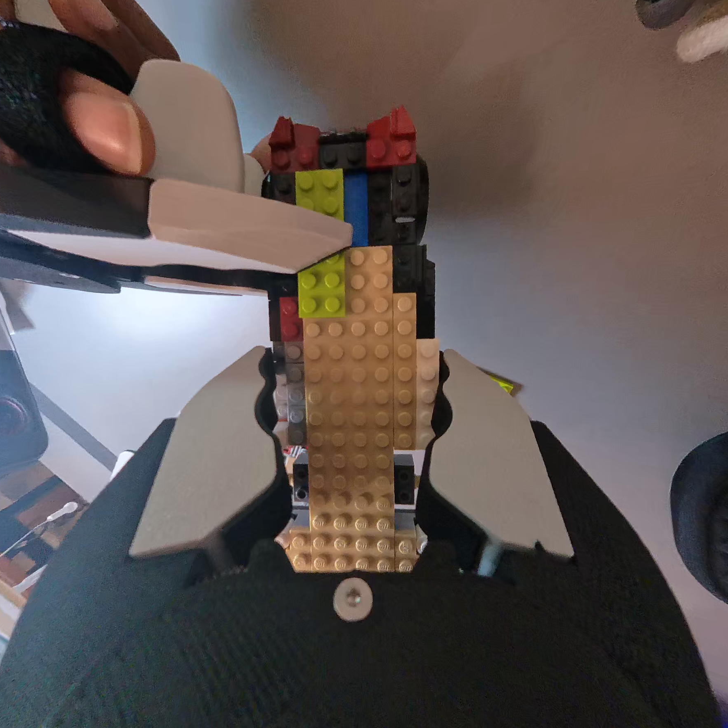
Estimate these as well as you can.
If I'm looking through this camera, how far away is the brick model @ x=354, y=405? The camera is 4.7 inches from the brick model @ x=354, y=405.
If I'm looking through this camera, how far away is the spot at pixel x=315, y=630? The camera is 1.8 inches from the spot at pixel x=315, y=630.
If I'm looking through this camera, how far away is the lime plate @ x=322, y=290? The camera is 4.4 inches from the lime plate @ x=322, y=290.
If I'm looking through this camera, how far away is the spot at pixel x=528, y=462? The camera is 3.1 inches from the spot at pixel x=528, y=462.
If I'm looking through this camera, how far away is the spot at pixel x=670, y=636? The camera is 2.0 inches from the spot at pixel x=670, y=636.
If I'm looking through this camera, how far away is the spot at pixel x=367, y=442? The camera is 4.8 inches from the spot at pixel x=367, y=442.
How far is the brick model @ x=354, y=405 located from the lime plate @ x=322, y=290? 1.6 inches
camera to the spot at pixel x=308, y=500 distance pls 5.0 inches from the camera.
